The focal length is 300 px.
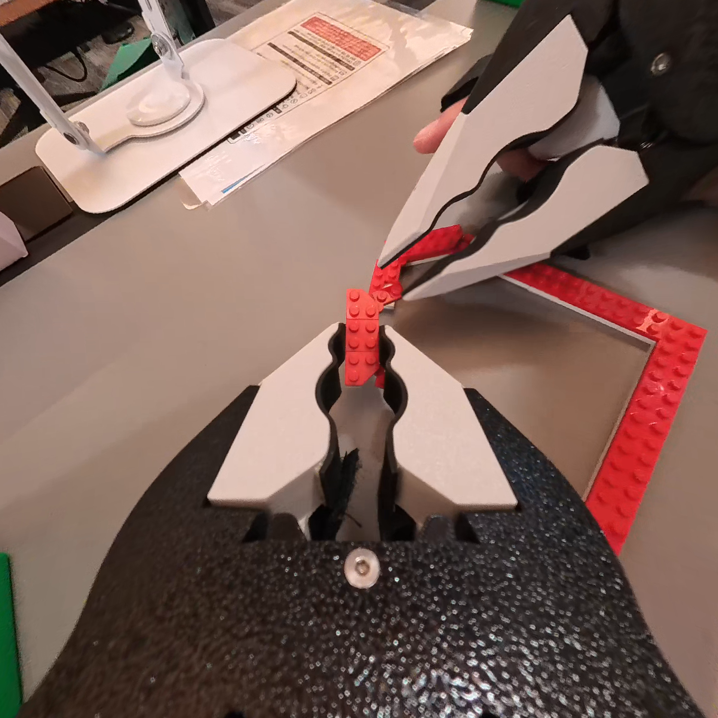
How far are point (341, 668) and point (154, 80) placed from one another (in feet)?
1.541

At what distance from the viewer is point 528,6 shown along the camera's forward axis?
101 mm

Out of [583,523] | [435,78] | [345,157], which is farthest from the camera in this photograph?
[435,78]

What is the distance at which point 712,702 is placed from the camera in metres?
0.105

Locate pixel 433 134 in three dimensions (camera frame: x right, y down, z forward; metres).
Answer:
(0.036, -0.108, 0.145)

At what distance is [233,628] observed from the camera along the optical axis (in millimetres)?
43

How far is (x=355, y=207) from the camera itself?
216mm

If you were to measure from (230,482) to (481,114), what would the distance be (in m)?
0.147

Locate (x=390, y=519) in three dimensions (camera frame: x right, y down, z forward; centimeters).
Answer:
(1.4, 7.4, 13.8)

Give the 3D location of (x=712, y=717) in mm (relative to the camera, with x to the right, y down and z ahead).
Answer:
(122, 123, 104)

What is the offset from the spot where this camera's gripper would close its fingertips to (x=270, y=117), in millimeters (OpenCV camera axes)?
(-79, -201, 117)

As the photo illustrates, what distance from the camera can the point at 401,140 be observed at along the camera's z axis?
23.8 cm

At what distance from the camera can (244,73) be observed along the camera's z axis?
0.974 feet

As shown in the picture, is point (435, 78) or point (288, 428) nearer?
point (288, 428)

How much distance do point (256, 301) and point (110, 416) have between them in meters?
0.107

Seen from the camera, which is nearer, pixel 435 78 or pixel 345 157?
pixel 345 157

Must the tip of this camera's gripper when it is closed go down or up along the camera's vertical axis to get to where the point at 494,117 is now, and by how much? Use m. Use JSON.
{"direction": "up", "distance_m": 0.075}

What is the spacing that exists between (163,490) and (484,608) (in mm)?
65

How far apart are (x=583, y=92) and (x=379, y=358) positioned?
134mm

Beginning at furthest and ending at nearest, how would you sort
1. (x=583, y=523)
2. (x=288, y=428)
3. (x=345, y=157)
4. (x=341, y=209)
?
(x=345, y=157), (x=341, y=209), (x=288, y=428), (x=583, y=523)

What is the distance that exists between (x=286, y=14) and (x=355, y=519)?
51.4 cm

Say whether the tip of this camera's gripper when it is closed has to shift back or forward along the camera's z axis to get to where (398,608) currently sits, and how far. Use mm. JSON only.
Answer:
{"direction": "back", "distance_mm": 107}

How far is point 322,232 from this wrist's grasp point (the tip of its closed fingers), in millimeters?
98

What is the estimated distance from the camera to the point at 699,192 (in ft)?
0.558

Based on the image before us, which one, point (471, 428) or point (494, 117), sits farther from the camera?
point (494, 117)

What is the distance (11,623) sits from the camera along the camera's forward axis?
0.138 m

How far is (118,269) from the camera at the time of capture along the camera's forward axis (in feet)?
0.720
